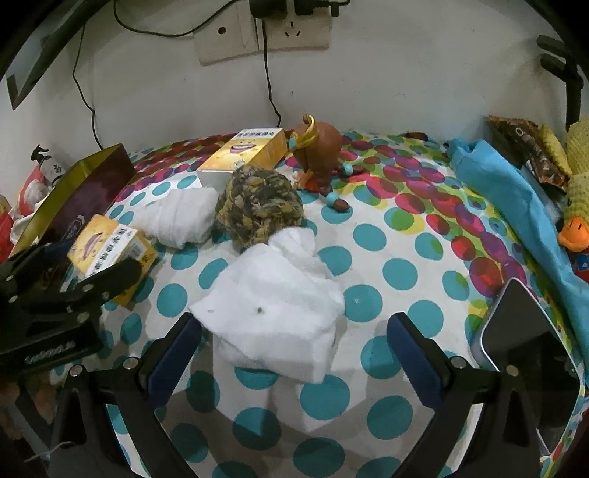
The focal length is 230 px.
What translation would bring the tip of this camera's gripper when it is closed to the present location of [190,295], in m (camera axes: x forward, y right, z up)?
(0.007, -0.069, 0.006)

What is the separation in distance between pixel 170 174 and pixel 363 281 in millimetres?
249

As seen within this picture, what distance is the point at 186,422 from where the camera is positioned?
8.6cm

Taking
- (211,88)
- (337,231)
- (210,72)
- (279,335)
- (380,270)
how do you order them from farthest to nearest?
(211,88)
(210,72)
(337,231)
(380,270)
(279,335)

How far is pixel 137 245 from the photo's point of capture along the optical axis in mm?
130

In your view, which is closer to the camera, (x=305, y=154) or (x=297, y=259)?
(x=297, y=259)

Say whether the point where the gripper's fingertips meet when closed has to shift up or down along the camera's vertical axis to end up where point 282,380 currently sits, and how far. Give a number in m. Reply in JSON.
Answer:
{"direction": "down", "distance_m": 0.030}

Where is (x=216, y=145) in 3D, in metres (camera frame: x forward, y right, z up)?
(0.271, -0.104, 0.142)

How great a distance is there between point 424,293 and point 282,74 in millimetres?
282

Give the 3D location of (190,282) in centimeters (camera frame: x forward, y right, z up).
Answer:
(14.2, -7.1, -2.3)

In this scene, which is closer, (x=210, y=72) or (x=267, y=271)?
(x=267, y=271)

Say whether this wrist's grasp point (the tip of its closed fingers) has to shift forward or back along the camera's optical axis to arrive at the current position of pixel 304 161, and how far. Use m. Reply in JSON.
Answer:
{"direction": "forward", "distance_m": 0.029}

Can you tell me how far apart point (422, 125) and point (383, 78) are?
3.37 inches

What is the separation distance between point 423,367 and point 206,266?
141mm

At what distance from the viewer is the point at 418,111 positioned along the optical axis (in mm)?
224

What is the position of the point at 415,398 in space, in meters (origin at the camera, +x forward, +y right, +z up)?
(0.086, 0.063, -0.077)

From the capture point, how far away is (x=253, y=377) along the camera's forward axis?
0.339ft

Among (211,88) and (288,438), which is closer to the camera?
(288,438)

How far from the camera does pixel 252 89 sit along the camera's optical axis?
0.792 feet

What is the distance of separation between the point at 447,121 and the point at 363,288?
0.278 meters

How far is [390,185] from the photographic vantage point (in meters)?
0.186

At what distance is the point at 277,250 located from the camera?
93 mm

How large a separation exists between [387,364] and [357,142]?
238mm

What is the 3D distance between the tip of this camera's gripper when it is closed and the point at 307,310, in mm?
47

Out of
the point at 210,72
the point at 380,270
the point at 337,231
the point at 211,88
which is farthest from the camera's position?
the point at 211,88

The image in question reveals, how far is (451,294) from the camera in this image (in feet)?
0.387

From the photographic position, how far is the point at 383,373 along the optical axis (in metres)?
0.098
